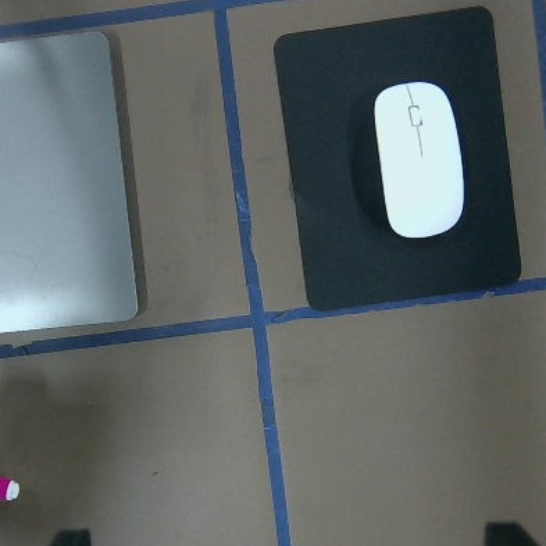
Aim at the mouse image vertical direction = up
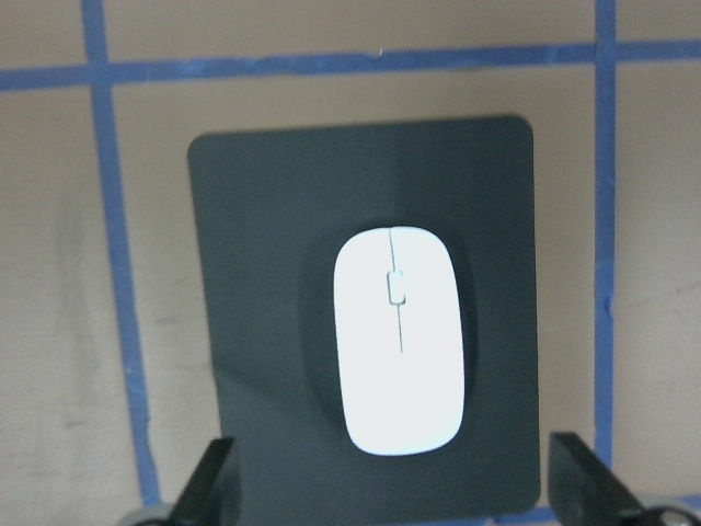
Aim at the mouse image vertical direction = up
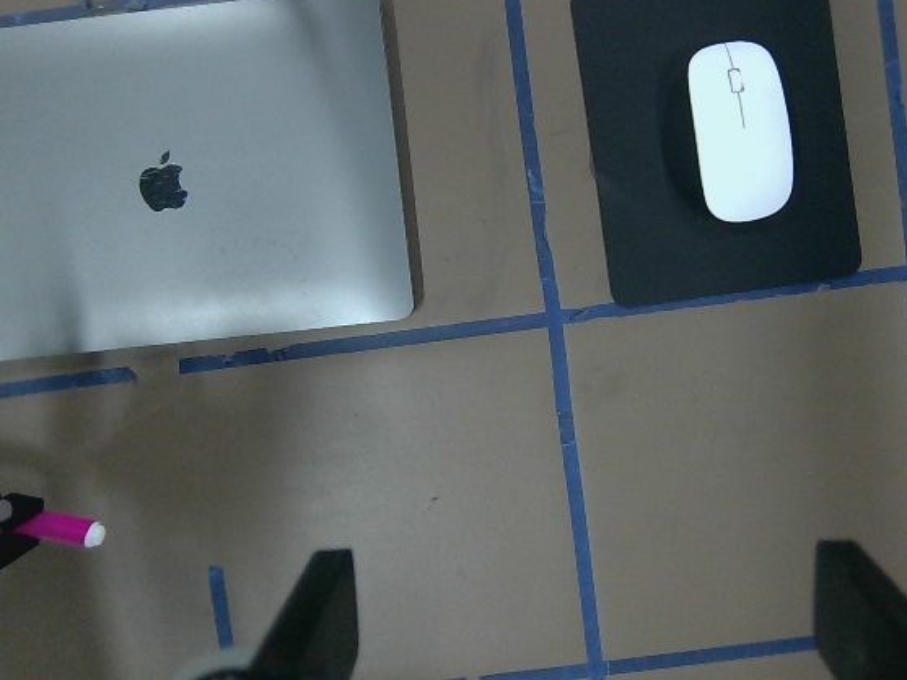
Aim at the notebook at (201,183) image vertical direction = up
